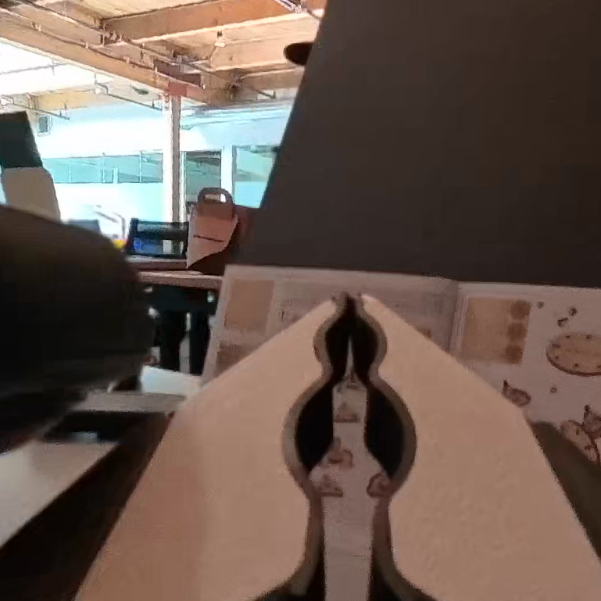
**Say how far the surface at (26, 416) is from the surface at (316, 245).**
38.6 cm

**What distance separates the surface at (26, 416) from the camera?**
8.6 cm

**Which one's nearer, the surface at (597, 214) or the surface at (316, 245)?**
the surface at (597, 214)

**What's the distance to the surface at (391, 67) from the camera position?**
49.1 cm

**Distance of the surface at (391, 67) relative to the surface at (597, 214)?**
20.7 cm

